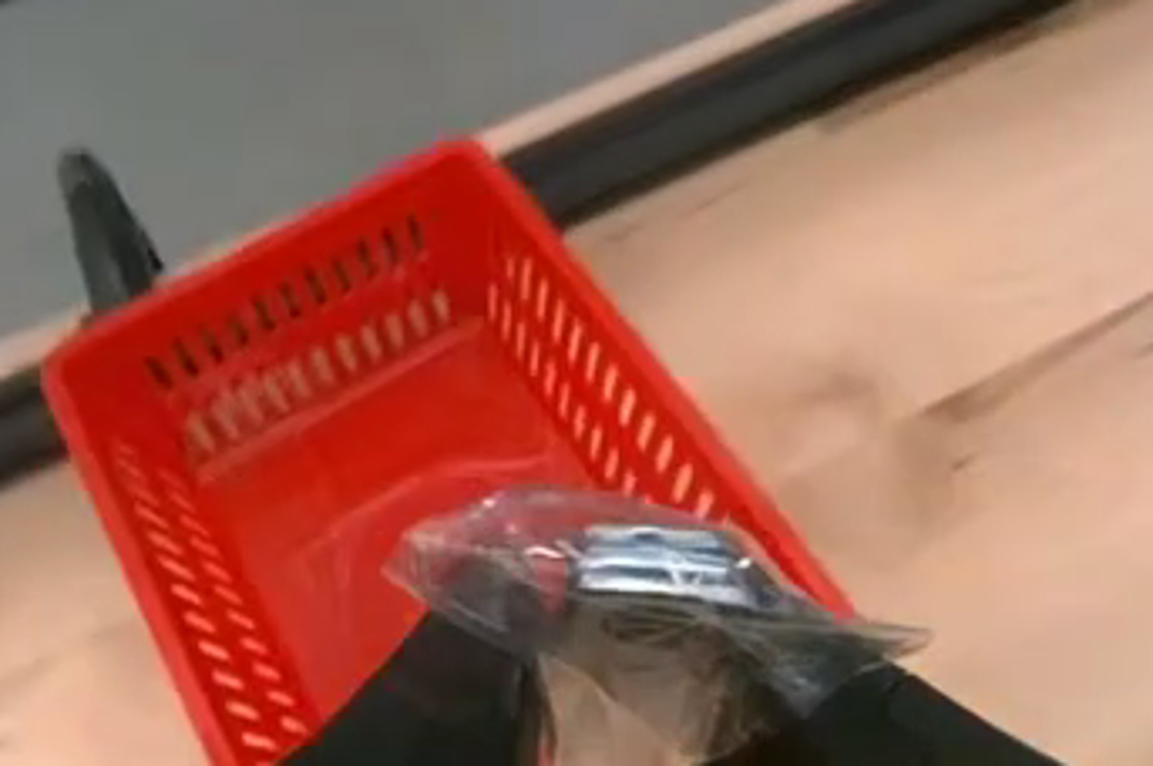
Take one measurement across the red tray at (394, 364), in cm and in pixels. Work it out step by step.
True span ≈ 11.2 cm
Edges: (143, 604), (660, 369)
Span in the image = √((660 − 143)² + (604 − 369)²) = 568 px
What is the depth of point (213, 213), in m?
1.44
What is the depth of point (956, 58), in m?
0.33
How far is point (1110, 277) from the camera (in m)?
0.29
